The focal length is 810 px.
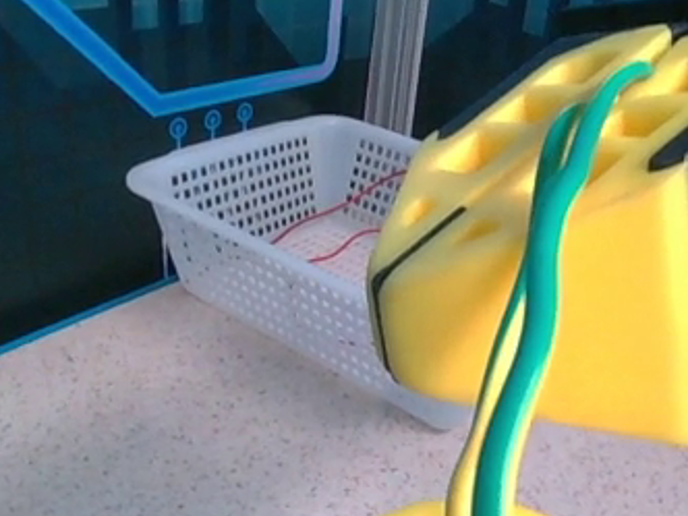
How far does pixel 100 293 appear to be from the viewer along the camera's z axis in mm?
695

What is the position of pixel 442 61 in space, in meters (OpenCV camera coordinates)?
(0.103, -0.204, 0.827)

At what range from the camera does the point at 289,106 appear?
30.79 inches

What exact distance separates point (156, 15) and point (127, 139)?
99 millimetres

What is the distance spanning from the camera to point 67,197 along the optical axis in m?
0.64

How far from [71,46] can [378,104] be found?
0.35 metres

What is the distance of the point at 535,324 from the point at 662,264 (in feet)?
0.06

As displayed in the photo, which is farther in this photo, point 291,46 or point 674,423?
point 291,46

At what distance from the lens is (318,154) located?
0.80 meters

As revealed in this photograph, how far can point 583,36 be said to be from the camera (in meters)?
0.14

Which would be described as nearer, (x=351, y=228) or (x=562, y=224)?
(x=562, y=224)

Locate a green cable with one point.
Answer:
(504,440)

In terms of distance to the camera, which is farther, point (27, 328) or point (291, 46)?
point (291, 46)

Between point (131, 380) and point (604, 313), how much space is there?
54.2cm

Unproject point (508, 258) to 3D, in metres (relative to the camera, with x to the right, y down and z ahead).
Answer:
(0.018, 0.000, 0.089)

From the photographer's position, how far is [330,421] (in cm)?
56.6

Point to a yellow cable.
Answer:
(459, 512)

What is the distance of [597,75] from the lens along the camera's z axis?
117mm

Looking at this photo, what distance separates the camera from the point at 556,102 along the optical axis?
0.12 m
